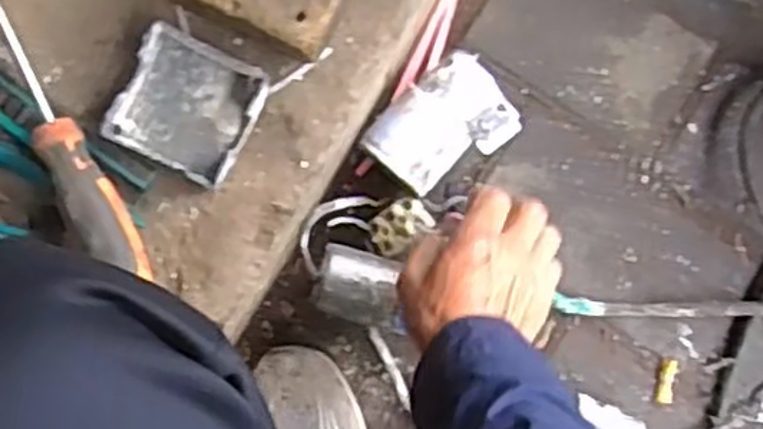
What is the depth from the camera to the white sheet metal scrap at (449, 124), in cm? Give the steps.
Edges: (385, 170), (497, 82)
True size parallel to the image plane: about 10.6 cm
Size in the image = sqrt((497 - 385)^2 + (170 - 82)^2) = 142 px
Focal length: about 940 px
Distance = focal length * true size / size in the image = 940 * 10.6 / 142 = 70.2 cm
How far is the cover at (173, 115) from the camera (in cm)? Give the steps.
Edges: (128, 79), (246, 138)
True size parallel to the image plane: about 7.6 cm
Size in the image = sqrt((246 - 128)^2 + (138 - 79)^2) = 132 px
Distance = focal length * true size / size in the image = 940 * 7.6 / 132 = 54.1 cm
